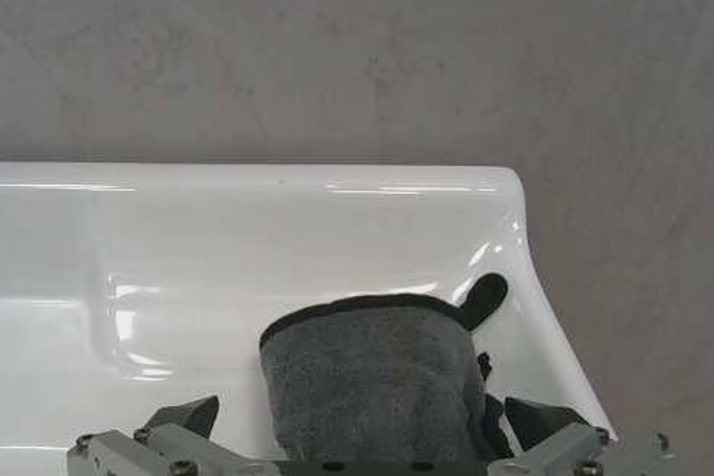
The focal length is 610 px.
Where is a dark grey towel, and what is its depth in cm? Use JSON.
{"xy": [374, 377], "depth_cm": 22.6}
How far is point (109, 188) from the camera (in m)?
0.293
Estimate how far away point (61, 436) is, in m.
0.265
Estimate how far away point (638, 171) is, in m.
0.352
